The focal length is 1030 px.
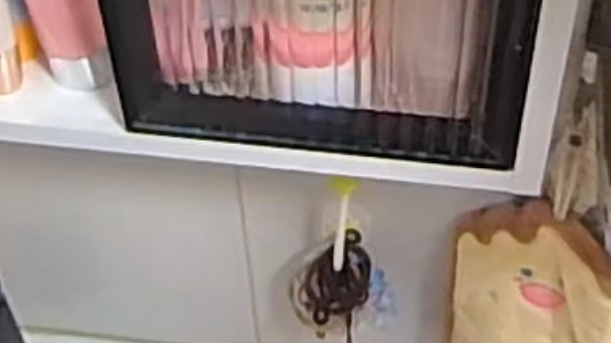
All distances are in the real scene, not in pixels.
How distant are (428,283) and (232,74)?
0.323m

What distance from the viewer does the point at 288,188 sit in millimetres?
730

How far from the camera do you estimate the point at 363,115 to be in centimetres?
51.4

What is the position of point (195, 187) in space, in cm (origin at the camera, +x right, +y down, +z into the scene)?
(-11.3, 1.6, 107.6)

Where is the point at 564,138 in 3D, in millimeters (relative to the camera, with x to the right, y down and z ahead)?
(159, -21, 622)

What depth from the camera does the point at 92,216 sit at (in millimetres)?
1022

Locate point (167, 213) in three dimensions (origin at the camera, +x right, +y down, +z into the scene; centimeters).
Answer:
(-14.0, 4.3, 106.4)

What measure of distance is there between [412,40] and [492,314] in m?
0.302

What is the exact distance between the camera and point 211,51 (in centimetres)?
50.4

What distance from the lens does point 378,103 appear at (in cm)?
50.7

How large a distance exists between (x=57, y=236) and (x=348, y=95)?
57.0 centimetres

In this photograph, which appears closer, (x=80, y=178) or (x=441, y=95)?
(x=441, y=95)

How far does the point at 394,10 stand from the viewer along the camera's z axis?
47.0 cm

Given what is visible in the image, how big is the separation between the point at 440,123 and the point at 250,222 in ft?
0.905

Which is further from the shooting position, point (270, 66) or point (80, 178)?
point (80, 178)

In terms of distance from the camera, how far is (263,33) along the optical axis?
0.492 metres

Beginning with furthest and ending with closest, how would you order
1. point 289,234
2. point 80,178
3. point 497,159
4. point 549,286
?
point 80,178
point 289,234
point 549,286
point 497,159

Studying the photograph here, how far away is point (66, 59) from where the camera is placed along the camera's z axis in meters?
0.556

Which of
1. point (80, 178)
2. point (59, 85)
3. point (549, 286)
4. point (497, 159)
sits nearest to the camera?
point (497, 159)

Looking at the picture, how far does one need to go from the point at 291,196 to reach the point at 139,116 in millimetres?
213

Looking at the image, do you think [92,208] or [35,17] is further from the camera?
[92,208]

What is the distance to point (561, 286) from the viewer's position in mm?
665

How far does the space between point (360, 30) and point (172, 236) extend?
2.053ft
